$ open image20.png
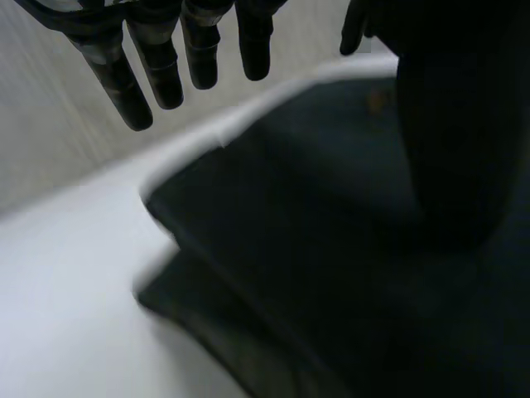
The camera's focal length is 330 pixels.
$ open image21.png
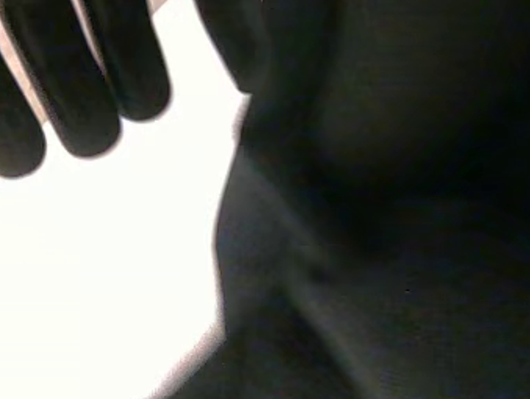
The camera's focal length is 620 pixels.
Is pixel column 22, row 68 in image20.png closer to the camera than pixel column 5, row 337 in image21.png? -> No
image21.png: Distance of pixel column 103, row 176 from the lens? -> About 515 mm
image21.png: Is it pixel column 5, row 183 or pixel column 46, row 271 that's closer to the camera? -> Pixel column 46, row 271
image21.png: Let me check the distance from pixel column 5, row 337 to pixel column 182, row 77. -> About 278 mm
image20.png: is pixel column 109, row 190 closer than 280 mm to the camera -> No
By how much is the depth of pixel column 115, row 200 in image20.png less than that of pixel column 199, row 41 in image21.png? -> 98 mm
